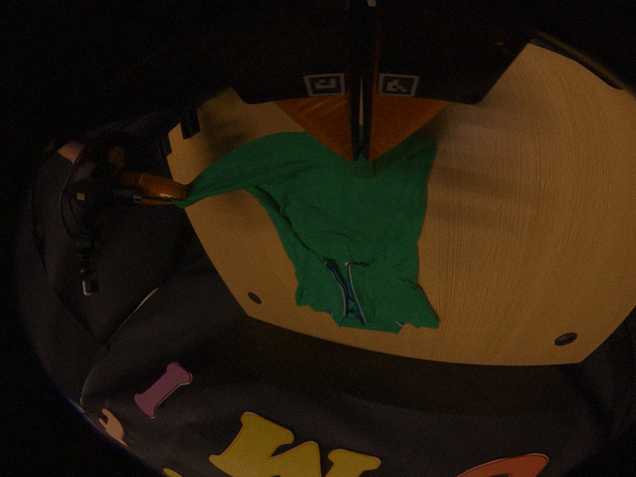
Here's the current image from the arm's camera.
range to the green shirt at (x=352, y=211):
29.2 centimeters
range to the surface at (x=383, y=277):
31.3 centimeters
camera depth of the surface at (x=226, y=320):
53.4 centimeters
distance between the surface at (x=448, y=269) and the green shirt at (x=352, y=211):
17.0 centimeters
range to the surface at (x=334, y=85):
6.2 centimeters
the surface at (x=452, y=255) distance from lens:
24.8 centimeters
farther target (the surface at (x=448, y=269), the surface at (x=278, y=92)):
the surface at (x=448, y=269)
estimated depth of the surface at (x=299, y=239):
36.4 centimeters
